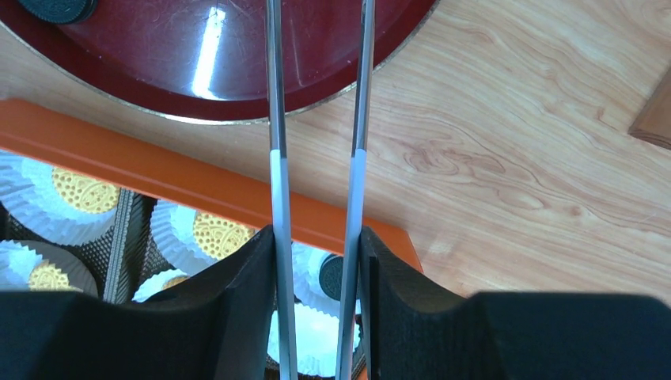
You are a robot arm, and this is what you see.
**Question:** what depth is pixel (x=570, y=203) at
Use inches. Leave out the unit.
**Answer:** 11.1

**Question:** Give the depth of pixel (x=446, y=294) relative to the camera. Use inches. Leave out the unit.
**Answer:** 2.9

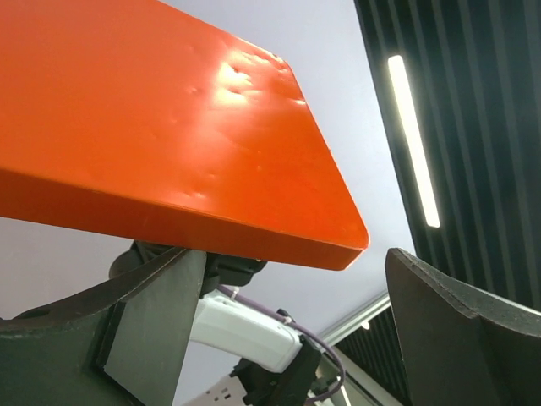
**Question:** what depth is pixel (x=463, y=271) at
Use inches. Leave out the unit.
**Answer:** 87.1

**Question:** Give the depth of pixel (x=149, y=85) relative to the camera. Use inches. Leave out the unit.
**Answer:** 6.5

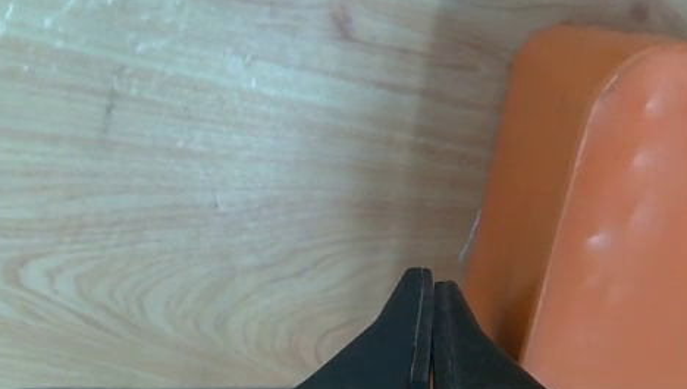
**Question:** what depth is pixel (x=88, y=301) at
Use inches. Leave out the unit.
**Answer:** 7.6

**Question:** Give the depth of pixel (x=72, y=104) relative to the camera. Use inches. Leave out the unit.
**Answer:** 6.9

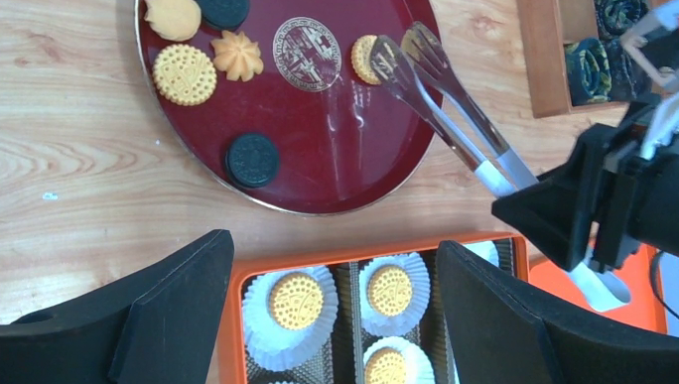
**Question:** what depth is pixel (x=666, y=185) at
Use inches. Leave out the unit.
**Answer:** 9.4

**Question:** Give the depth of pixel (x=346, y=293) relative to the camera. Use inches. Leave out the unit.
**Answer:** 14.6

